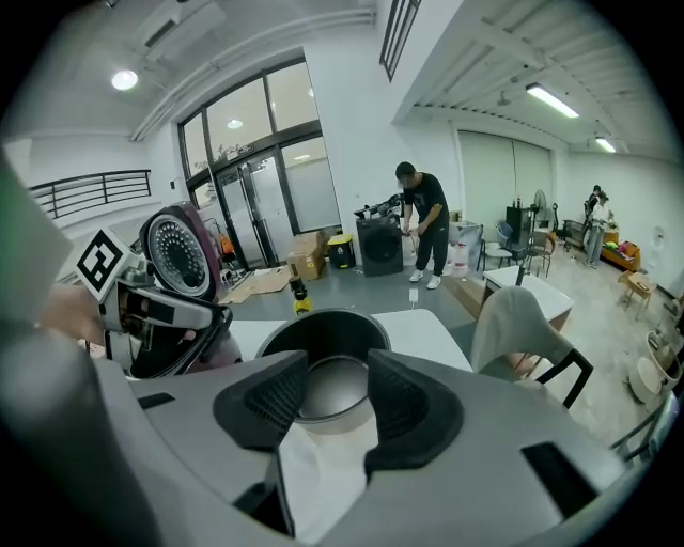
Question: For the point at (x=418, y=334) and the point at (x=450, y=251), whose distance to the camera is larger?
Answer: the point at (x=450, y=251)

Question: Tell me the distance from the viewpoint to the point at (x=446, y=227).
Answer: about 161.3 cm

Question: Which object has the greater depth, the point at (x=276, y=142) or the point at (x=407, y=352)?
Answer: the point at (x=276, y=142)

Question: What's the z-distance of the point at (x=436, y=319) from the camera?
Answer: about 43.1 cm

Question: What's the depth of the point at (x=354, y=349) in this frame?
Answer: about 36.3 cm

